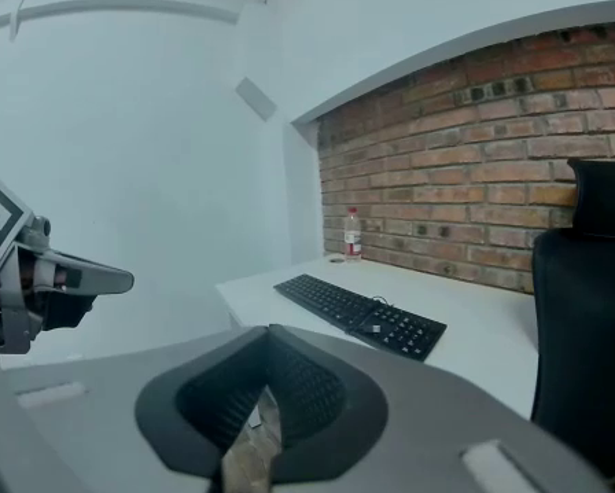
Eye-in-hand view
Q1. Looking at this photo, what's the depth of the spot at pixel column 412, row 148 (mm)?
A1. About 659 mm.

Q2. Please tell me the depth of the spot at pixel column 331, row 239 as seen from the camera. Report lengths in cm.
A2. About 105.5 cm.

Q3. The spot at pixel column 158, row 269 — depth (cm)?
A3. About 76.6 cm.

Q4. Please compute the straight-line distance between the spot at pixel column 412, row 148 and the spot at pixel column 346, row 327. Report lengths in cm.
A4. About 62.1 cm.

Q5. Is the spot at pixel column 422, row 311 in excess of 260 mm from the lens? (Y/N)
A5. Y.

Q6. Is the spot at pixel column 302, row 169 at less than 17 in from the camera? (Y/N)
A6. N.

